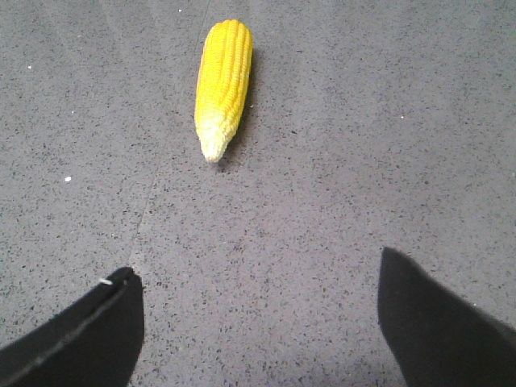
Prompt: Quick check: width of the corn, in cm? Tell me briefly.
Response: Around 4.8 cm across.

